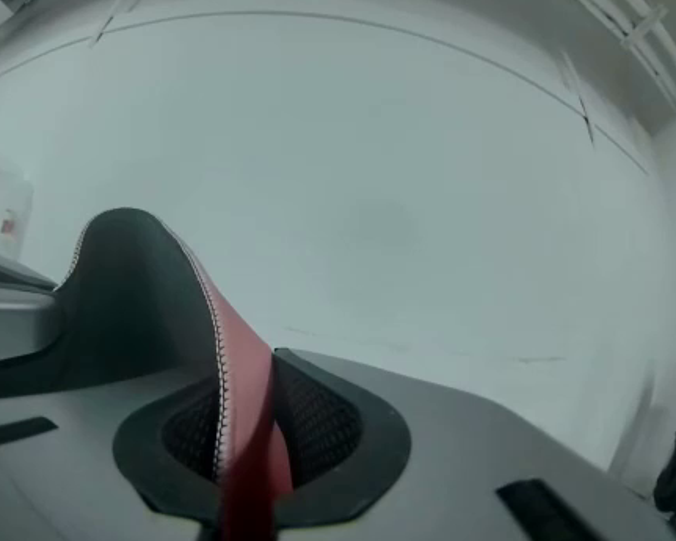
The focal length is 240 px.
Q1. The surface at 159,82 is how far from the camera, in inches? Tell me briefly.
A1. The z-distance from the camera to the surface at 159,82 is 19.7 inches.

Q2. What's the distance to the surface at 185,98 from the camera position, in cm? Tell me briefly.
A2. The distance from the camera to the surface at 185,98 is 52.2 centimeters.

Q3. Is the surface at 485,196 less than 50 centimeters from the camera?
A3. no

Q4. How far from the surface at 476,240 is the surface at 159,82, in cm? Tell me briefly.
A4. The real-world distance between the surface at 159,82 and the surface at 476,240 is approximately 115.2 centimeters.

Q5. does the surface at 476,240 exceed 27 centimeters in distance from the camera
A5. yes

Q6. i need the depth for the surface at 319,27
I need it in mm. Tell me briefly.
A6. From the lens, the surface at 319,27 is about 615 millimeters away.

